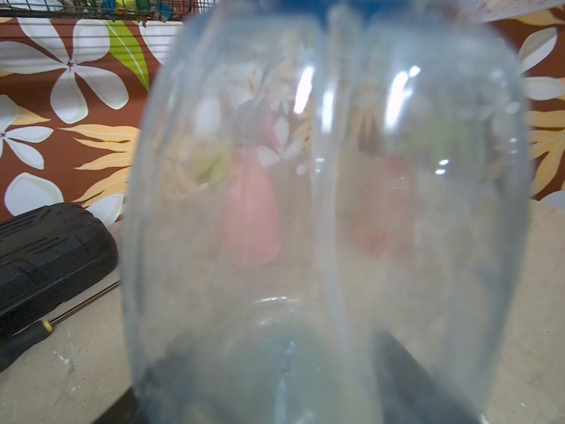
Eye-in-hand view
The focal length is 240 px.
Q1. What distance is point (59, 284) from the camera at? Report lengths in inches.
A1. About 10.9 in

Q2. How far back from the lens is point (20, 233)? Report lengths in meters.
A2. About 0.292 m

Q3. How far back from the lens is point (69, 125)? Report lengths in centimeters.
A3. About 36.9 cm

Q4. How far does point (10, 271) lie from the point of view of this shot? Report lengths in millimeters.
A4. About 247 mm

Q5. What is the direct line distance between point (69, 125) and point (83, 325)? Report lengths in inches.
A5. About 11.1 in

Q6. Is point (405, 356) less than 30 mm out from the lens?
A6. No

